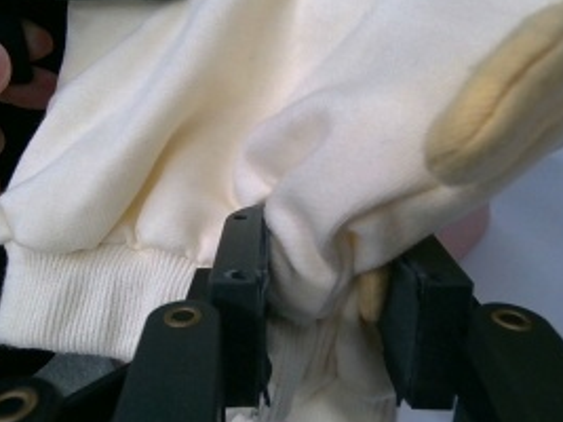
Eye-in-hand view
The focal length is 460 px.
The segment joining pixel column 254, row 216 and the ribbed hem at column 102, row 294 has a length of 1.9 inches.
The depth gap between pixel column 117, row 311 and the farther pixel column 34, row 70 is 1.9 inches.
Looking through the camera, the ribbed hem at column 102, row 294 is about 4.6 inches away.
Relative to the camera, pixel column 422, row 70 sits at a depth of 3.1 inches.
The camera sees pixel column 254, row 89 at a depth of 4.4 inches.
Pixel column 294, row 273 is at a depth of 3.5 inches.
